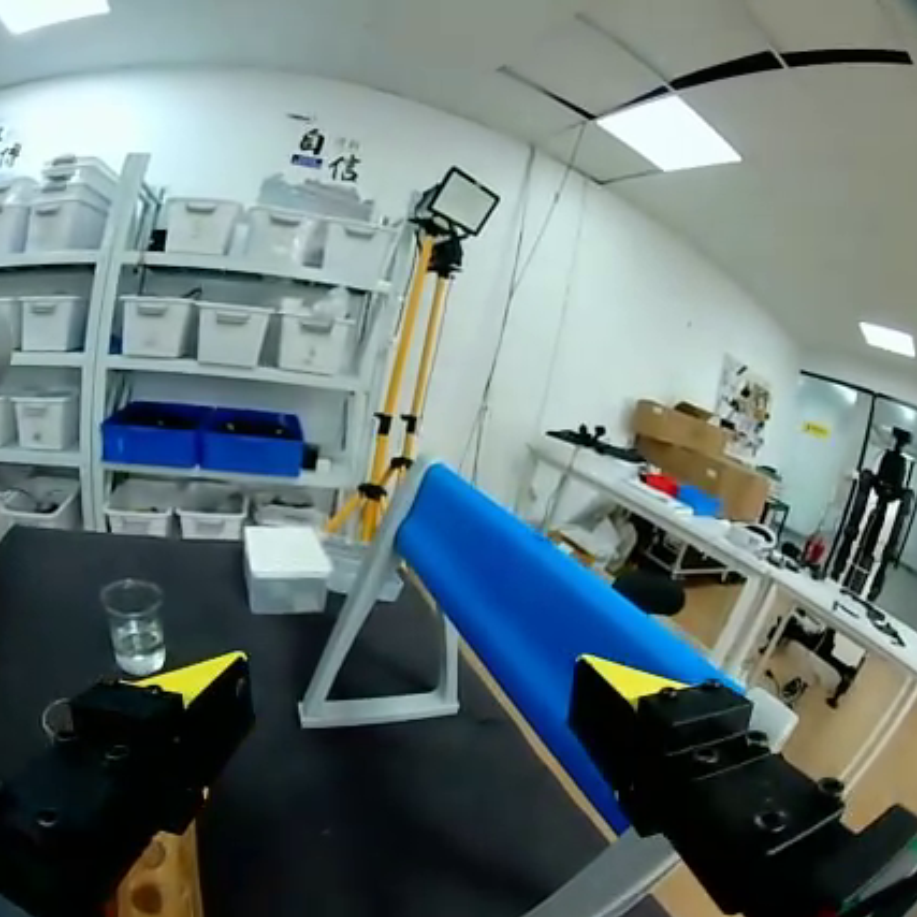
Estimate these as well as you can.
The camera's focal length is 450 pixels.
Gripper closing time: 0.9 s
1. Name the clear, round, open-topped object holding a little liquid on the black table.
A glass beaker
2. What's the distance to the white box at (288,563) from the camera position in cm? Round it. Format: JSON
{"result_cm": 56}
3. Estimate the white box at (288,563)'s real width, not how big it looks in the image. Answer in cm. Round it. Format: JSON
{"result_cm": 11}
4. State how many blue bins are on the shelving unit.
There are two blue bins on the shelving unit.
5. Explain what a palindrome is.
A palindrome is a word or phrase that reads the same forwards and backwards.
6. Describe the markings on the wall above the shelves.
There are dark Chinese characters on the white wall.
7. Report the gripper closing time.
0.9 s
